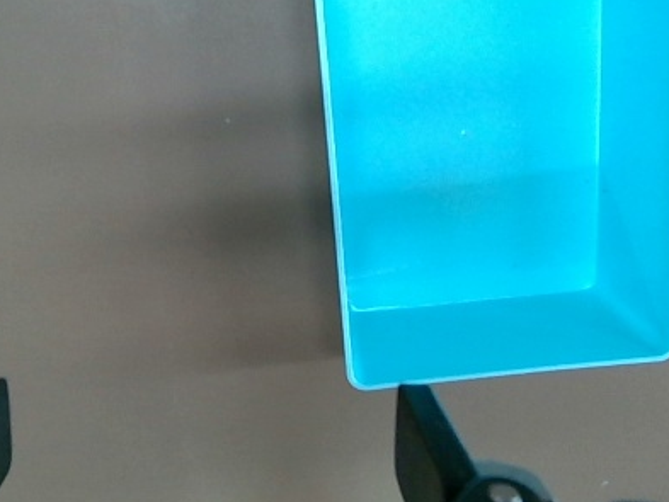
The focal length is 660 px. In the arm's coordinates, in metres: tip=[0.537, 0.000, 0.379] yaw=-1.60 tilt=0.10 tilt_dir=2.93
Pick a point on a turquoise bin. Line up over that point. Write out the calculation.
Turquoise bin: pixel (508, 57)
Spot straight below the gripper: (243, 134)
Gap right in the picture ≈ 0.210 m
Gap up in the picture ≈ 0.061 m
Picture right, in the arm's axes = (cos(yaw), sin(yaw)) = (cos(-1.60), sin(-1.60)) = (-0.029, -1.000)
Picture up, in the arm's axes = (-sin(yaw), cos(yaw)) = (1.000, -0.029)
Move = gap right · picture right + gap up · picture up = 0.210 · (-0.029, -1.000) + 0.061 · (1.000, -0.029) = (0.055, -0.212) m
Goal = tip + move = (0.537, 0.000) + (0.055, -0.212) = (0.592, -0.212) m
Length of the move = √(0.055² + (-0.212)²) = 0.219 m
Lined up already (within 0.02 m)? 0.219 ≥ 0.02, so no
